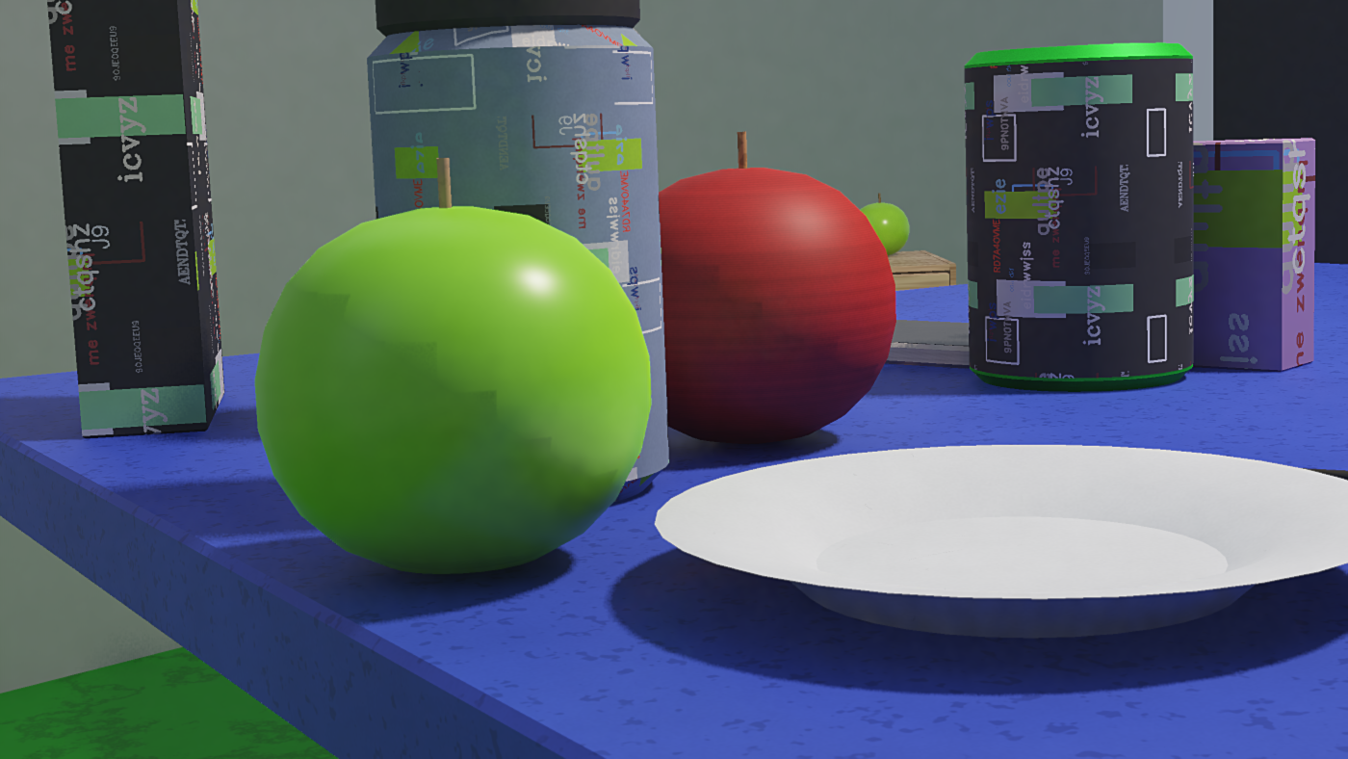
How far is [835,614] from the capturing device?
34.3 cm

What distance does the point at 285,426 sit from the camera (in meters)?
0.362

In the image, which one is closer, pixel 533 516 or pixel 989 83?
pixel 533 516

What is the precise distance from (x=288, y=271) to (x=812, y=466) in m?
2.961

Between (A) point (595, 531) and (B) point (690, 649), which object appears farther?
(A) point (595, 531)

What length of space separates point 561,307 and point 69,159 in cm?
27.4

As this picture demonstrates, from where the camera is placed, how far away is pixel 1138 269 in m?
0.596

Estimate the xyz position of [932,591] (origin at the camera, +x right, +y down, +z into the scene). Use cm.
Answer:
(4.1, 3.4, 30.0)

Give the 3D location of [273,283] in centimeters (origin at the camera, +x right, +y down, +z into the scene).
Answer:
(-69.6, -16.7, 326.4)

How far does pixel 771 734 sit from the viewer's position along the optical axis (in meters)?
0.277

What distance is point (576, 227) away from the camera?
1.423 ft

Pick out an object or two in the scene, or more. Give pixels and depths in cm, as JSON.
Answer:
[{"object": "plate", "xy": [1019, 535], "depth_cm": 38.4}]

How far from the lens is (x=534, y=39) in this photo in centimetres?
42.7

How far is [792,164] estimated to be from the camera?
424.1 cm

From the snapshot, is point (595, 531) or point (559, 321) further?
point (595, 531)

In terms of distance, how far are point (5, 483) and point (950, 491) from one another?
335 millimetres

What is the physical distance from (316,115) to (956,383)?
2.807 metres

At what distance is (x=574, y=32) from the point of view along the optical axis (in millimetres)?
432
